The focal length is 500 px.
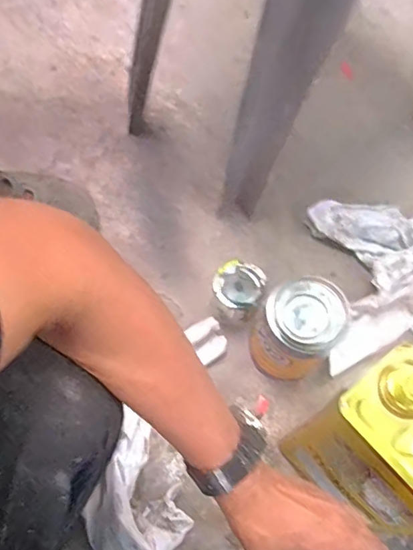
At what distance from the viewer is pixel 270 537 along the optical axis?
14.29 inches

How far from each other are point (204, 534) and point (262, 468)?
298 mm

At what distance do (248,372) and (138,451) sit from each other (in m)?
0.20

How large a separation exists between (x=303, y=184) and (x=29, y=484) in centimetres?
69.8

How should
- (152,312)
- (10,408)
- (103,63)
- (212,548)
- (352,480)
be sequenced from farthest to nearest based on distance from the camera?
1. (103,63)
2. (212,548)
3. (352,480)
4. (152,312)
5. (10,408)

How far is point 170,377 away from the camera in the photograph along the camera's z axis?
0.32 m

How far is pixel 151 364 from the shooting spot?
0.31m

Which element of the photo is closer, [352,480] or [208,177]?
[352,480]

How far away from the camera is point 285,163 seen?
34.65 inches

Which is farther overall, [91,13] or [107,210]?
[91,13]

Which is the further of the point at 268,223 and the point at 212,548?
the point at 268,223

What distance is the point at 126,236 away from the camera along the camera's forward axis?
797 millimetres

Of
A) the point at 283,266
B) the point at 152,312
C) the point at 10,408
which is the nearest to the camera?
the point at 10,408

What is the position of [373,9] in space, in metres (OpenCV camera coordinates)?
(0.303, -0.471, 1.050)

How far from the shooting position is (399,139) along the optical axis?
3.080 ft

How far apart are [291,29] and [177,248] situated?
1.039 ft

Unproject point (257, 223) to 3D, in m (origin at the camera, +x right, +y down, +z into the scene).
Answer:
(0.079, -0.073, 0.831)

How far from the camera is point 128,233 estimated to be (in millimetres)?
802

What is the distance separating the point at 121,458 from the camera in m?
0.60

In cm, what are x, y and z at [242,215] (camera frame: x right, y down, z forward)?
(5.5, -8.6, 83.1)

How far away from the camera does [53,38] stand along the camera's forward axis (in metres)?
0.96

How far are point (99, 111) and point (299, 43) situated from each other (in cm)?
39.4

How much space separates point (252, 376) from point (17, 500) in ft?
1.51
